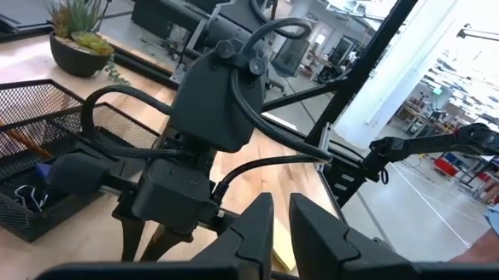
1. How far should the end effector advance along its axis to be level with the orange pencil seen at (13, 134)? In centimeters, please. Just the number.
19.4
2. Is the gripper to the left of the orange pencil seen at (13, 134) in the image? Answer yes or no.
no
